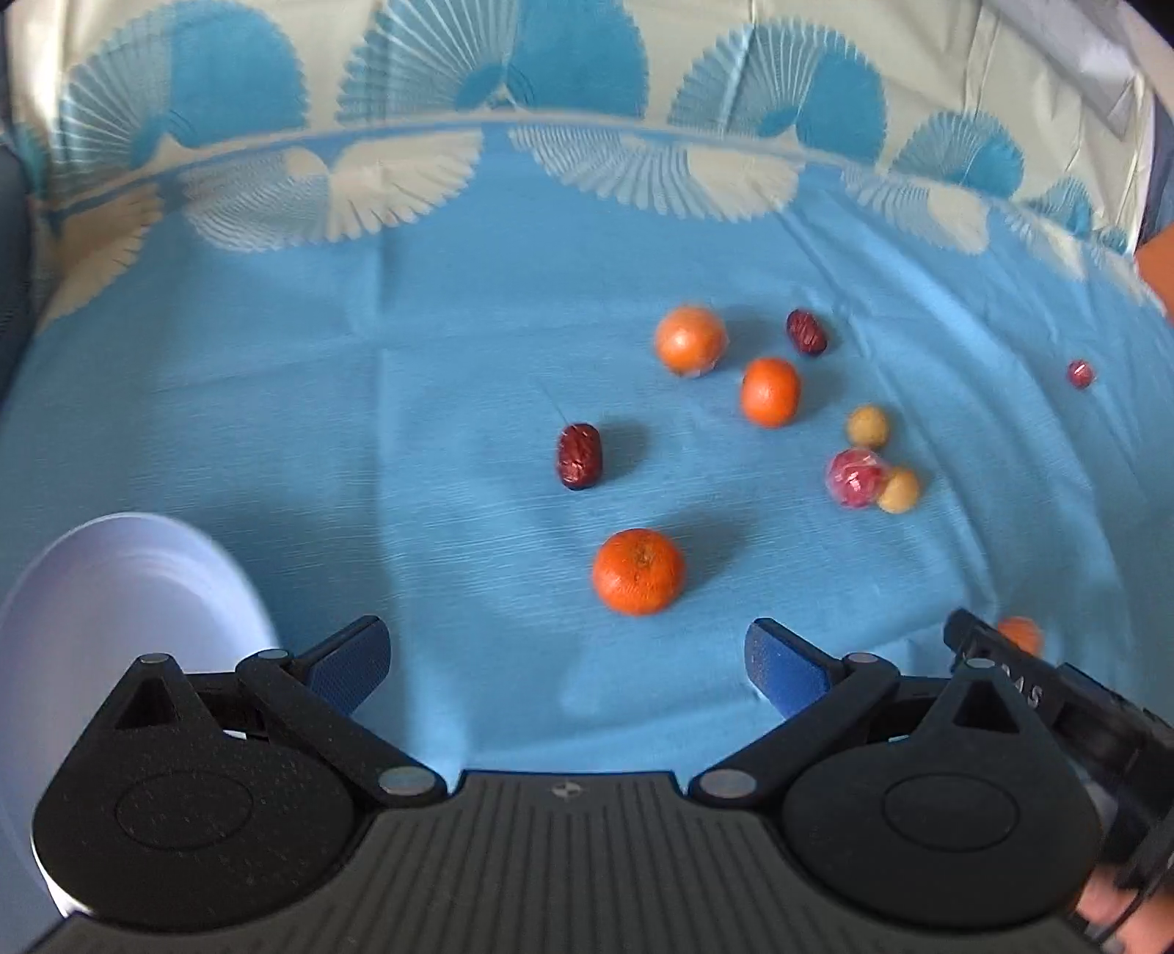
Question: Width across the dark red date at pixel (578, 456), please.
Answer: 2 centimetres

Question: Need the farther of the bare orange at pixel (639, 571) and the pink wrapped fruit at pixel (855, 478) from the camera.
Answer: the pink wrapped fruit

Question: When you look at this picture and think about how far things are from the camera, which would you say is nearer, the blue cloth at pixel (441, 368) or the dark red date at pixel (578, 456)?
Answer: the dark red date

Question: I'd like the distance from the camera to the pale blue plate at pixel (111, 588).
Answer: 19 centimetres

